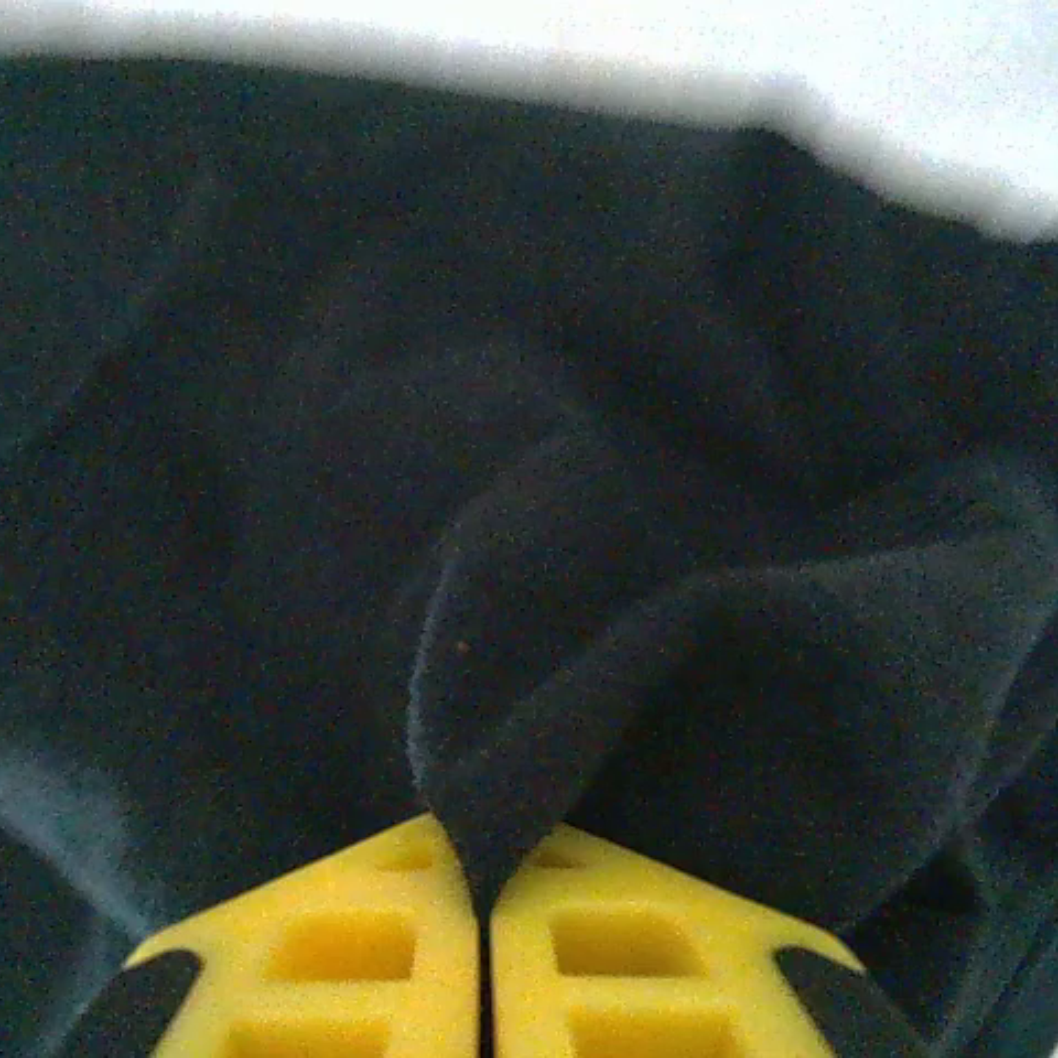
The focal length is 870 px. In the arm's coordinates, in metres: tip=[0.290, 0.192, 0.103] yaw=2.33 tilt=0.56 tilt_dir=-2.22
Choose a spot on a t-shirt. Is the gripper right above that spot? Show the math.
T-shirt: pixel (329, 441)
Spot straight below the gripper: (518, 758)
Gap right in the image ≈ -0.036 m
Gap up in the image ≈ 0.059 m
Image right, in the arm's axes = (cos(yaw), sin(yaw)) = (cos(2.33), sin(2.33)) = (-0.688, 0.725)
Image up, in the arm's axes = (-sin(yaw), cos(yaw)) = (-0.725, -0.688)
Move = gap right × image right + gap up × image up = -0.036 × (-0.688, 0.725) + 0.059 × (-0.725, -0.688) = (-0.018, -0.067) m
Goal = tip + move = (0.290, 0.192) + (-0.018, -0.067) = (0.272, 0.125) m
Length of the move = √((-0.018)² + (-0.067)²) = 0.069 m
Lined up (within 0.02 m)? 0.069 ≥ 0.02, so no
